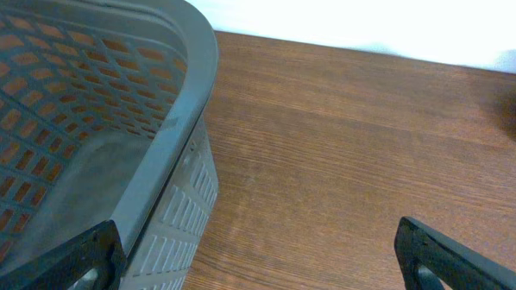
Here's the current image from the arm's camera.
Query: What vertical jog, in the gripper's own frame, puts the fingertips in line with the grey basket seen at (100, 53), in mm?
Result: up 26
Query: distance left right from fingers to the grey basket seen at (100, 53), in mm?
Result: left 152
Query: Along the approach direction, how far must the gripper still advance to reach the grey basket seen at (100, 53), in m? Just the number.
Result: 0.203
